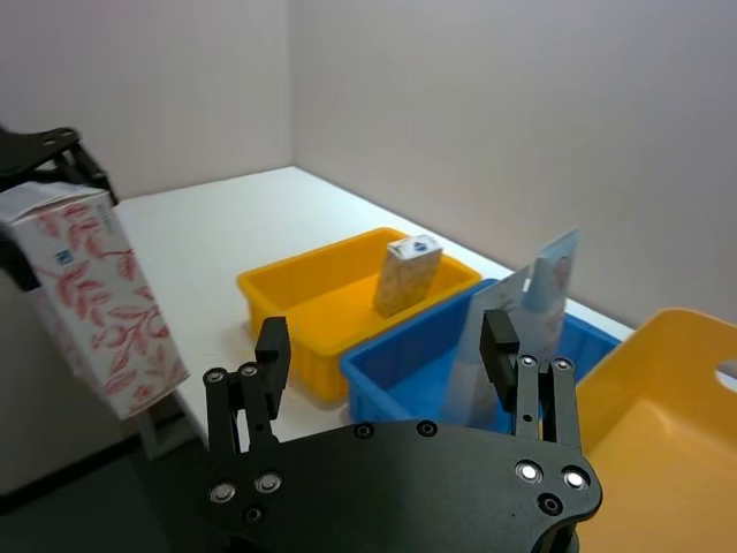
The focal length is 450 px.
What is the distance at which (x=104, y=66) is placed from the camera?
2.594ft

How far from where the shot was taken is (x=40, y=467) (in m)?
1.031

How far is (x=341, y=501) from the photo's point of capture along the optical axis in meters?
0.099

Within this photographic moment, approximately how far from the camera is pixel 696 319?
414mm

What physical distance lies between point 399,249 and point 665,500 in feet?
1.122

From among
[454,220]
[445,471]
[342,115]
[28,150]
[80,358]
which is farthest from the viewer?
[342,115]

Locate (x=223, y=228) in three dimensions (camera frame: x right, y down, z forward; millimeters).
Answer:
(-263, -83, 813)

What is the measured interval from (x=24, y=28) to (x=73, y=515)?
39.09 inches

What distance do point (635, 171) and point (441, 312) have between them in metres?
0.296

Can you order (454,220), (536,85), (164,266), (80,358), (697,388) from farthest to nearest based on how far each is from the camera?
(454,220) > (164,266) > (536,85) > (697,388) > (80,358)

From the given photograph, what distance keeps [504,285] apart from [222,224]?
0.623 meters

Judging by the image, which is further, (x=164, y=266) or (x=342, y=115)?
(x=342, y=115)

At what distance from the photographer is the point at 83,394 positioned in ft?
3.338

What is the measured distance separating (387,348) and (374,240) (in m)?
0.233

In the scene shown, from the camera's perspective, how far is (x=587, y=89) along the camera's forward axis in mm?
546

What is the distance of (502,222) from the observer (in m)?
0.701

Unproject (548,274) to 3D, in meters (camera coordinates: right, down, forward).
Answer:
(0.155, 0.000, 0.392)

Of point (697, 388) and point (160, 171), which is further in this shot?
point (160, 171)

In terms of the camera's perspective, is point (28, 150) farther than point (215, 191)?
No

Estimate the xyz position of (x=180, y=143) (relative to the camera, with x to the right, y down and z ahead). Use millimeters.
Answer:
(-395, -273, 935)

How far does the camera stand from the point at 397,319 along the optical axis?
46.5cm

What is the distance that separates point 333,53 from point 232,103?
25.8 centimetres

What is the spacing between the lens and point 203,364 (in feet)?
1.703
